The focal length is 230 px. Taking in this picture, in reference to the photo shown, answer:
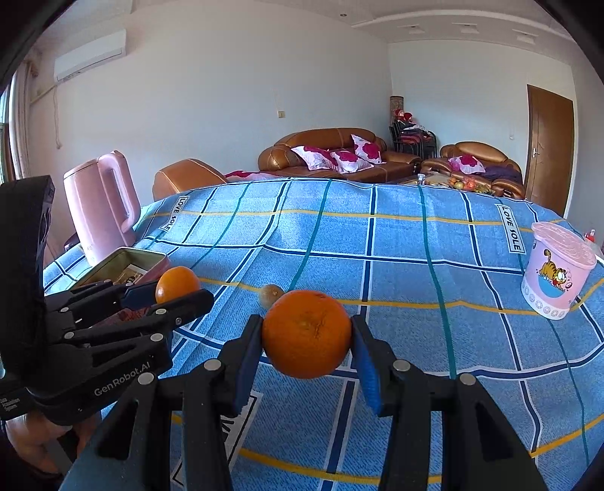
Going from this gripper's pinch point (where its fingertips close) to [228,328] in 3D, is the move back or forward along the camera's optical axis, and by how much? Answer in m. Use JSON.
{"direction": "forward", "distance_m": 0.074}

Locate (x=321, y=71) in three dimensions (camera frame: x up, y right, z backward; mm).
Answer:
(2560, 233, -2383)

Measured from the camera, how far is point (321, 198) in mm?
361

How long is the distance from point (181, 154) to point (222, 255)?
2.170 metres

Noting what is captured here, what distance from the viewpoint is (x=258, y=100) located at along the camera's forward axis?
2.117 m

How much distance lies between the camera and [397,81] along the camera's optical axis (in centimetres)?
309.4

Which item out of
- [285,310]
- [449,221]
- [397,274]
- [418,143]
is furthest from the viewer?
[418,143]

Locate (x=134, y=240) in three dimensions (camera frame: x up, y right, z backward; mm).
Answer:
(43, -377, -411)

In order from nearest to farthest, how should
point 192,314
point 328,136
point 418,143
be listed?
point 192,314 < point 328,136 < point 418,143

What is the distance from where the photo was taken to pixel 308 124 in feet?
8.637

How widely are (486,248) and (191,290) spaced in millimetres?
351

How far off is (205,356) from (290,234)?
8.15 inches

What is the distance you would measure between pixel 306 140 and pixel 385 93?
2.272m

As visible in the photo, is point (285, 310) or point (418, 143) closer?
point (285, 310)

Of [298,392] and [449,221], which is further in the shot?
[449,221]

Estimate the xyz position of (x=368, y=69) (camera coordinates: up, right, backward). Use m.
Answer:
(3.177, 1.060, -2.789)

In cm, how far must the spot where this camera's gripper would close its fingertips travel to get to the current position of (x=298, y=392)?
6.1

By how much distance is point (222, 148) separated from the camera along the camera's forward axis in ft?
6.980

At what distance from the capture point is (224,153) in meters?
2.170

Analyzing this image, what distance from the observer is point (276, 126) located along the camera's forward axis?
238.9 cm

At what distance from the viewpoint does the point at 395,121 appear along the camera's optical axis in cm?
316.0

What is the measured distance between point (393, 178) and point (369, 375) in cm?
287.2

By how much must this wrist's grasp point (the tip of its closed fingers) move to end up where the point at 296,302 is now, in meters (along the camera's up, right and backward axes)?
(0.016, -0.005, 0.019)

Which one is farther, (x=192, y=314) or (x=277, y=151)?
(x=277, y=151)

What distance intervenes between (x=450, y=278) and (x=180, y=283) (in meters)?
0.265

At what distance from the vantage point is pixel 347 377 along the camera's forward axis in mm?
152

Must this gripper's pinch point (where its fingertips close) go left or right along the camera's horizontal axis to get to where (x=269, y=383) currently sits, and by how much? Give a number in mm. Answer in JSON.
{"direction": "left", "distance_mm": 28}
